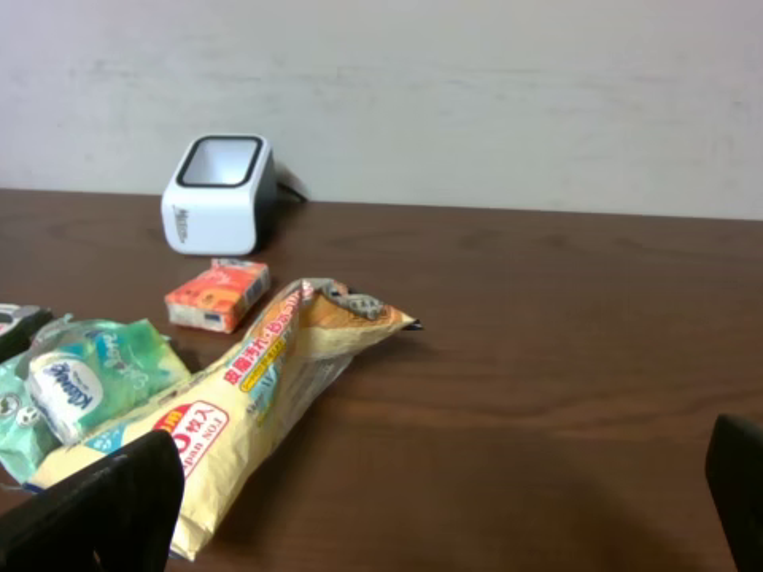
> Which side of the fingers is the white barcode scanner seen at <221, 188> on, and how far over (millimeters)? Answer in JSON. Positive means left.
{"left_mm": 200}
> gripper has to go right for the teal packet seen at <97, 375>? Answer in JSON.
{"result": false}
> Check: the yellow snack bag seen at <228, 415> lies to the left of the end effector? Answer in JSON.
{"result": true}
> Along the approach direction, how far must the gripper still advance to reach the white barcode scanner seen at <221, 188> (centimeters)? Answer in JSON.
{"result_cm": 39.8}
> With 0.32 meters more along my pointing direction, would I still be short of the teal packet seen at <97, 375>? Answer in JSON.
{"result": false}
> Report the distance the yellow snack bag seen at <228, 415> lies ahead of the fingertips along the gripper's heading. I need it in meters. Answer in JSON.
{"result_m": 0.114}
